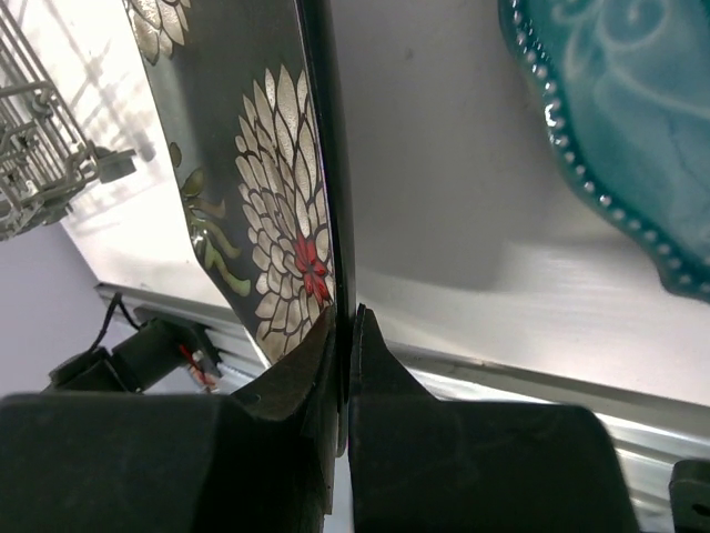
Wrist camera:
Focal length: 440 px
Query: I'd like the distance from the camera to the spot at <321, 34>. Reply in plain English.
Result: The camera is 9.1 centimeters from the spot at <321, 34>.
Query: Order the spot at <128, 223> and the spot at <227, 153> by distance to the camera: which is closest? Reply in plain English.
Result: The spot at <227, 153>, I think.
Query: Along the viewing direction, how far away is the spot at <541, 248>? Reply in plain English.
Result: Its depth is about 15.4 centimeters.
